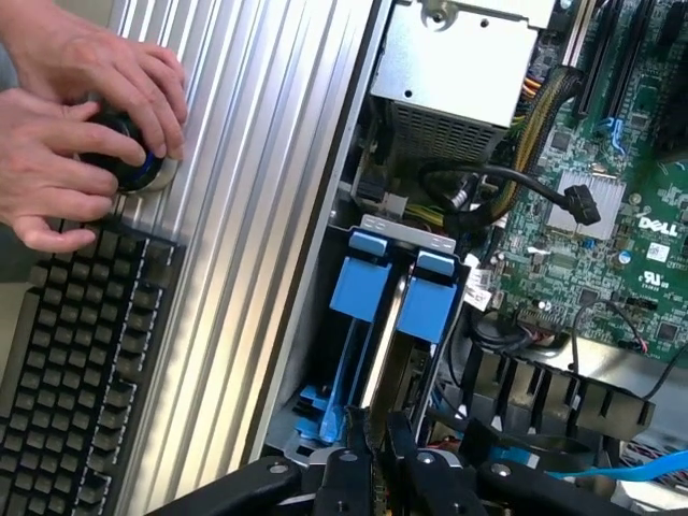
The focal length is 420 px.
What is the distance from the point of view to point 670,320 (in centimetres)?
30.7

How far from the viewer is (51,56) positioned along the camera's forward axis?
1.063 ft

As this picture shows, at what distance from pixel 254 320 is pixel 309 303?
181 millimetres

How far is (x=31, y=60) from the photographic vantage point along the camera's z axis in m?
0.328

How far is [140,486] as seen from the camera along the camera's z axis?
39.0 centimetres

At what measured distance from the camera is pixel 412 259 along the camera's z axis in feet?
0.667

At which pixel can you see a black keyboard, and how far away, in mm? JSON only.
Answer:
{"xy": [76, 355], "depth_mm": 359}

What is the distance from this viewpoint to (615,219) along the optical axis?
0.977 ft

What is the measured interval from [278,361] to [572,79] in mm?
225

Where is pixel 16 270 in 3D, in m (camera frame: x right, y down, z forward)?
(-0.342, 0.008, 0.438)

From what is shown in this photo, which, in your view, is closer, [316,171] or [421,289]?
[421,289]

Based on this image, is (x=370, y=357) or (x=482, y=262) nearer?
(x=370, y=357)

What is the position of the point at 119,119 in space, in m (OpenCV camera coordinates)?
(-0.177, -0.113, 0.332)

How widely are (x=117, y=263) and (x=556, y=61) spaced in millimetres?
380

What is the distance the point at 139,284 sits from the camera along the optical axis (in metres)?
0.362

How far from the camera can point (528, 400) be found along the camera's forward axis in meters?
0.249

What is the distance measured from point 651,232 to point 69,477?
0.514m

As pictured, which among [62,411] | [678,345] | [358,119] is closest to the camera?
[358,119]
